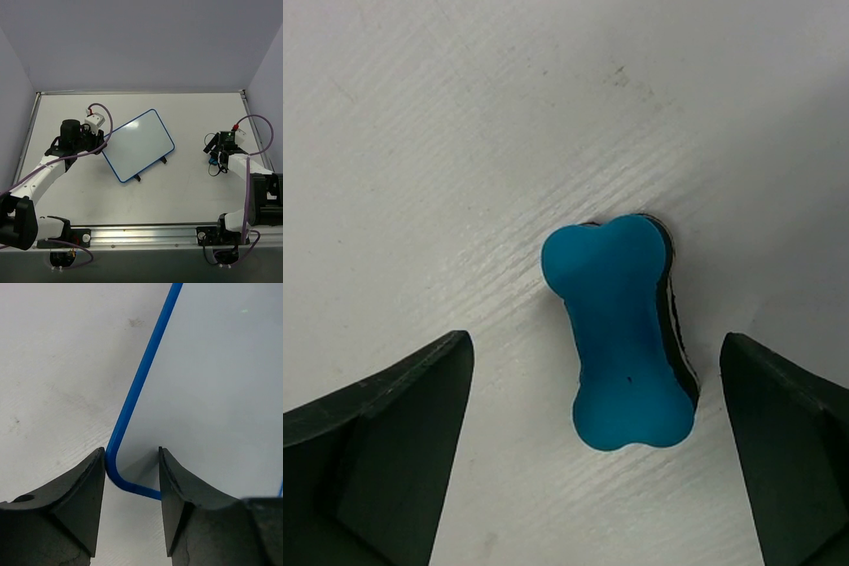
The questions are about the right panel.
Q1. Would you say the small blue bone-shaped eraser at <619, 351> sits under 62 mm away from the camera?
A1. Nope.

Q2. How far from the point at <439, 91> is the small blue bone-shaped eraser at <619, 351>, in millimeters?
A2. That's roughly 107 mm.

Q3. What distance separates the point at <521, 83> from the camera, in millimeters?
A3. Its depth is about 166 mm.

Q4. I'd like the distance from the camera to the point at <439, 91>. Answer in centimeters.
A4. I'd estimate 17.5 cm.

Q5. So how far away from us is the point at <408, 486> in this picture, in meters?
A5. Estimated at 0.104 m.

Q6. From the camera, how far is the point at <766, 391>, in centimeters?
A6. About 10.5 cm.

